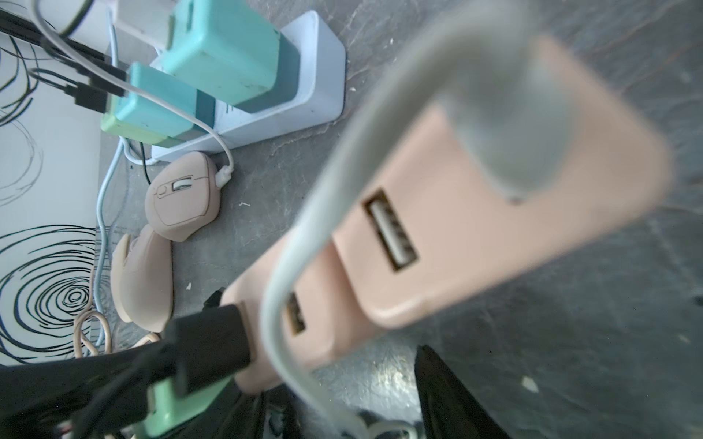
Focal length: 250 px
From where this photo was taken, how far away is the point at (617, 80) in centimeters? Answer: 7.6
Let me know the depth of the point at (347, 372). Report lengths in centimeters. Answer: 12.8
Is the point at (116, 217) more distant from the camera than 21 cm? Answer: Yes
